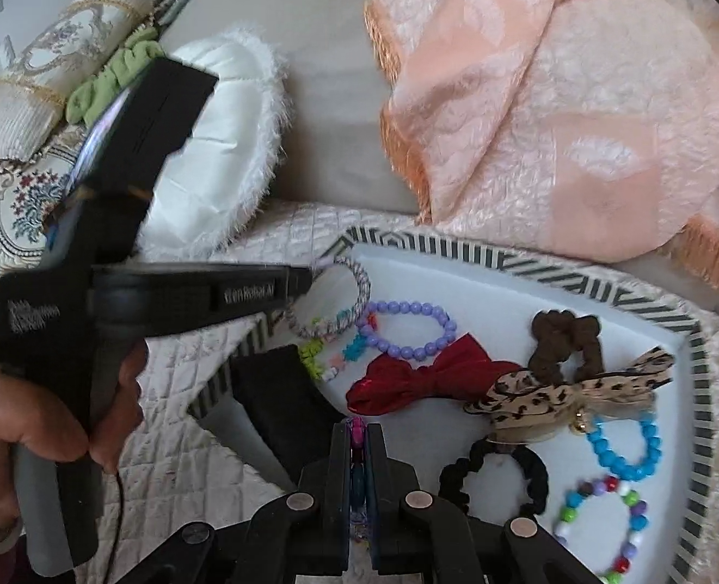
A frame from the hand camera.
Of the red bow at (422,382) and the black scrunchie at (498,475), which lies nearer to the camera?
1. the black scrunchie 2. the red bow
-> 1
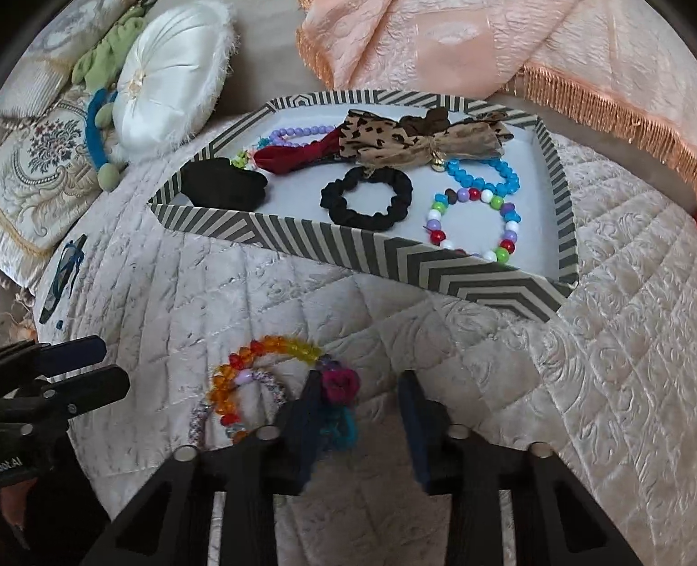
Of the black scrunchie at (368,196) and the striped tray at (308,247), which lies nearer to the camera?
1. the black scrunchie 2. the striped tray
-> 2
